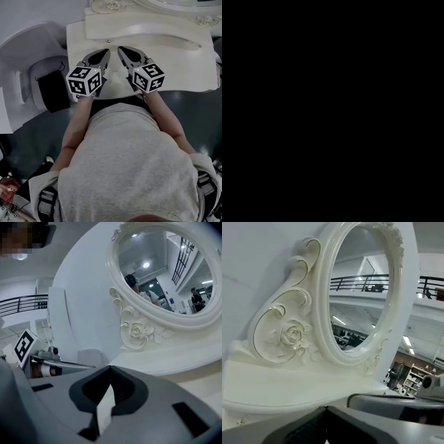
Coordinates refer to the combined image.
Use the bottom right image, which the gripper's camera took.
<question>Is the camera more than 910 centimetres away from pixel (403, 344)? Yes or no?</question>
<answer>No.</answer>
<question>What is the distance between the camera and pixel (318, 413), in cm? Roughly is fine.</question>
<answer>About 8 centimetres.</answer>
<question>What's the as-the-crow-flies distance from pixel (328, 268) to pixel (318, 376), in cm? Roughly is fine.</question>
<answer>About 31 centimetres.</answer>
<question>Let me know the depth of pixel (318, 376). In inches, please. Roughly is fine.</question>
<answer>About 14 inches.</answer>
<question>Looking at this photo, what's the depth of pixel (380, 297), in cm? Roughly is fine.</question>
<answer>About 368 centimetres.</answer>
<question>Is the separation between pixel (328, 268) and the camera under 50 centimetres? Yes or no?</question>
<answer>Yes.</answer>
